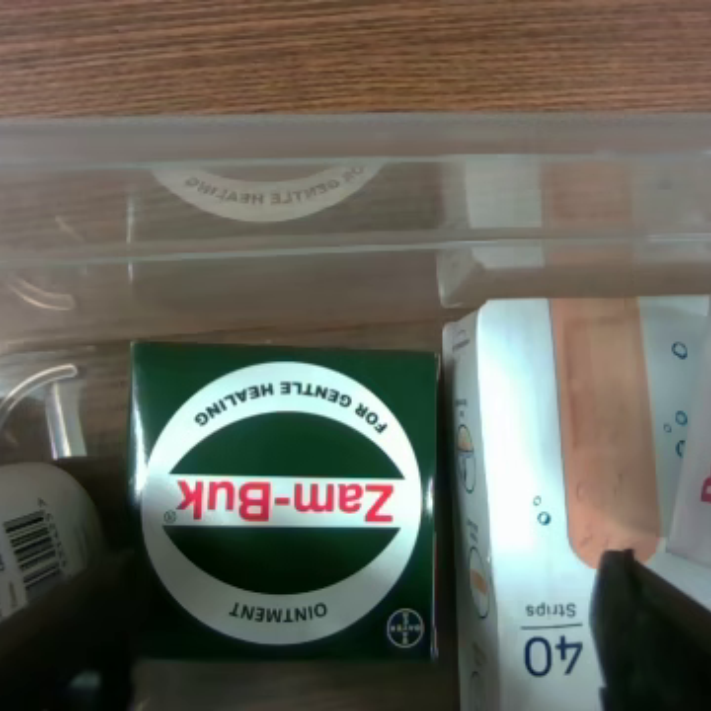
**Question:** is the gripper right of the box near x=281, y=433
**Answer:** Yes.

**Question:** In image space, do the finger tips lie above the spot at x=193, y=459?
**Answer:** No.

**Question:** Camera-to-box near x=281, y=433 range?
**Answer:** 0.13 m.

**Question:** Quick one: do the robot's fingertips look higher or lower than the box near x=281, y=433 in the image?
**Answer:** Lower.

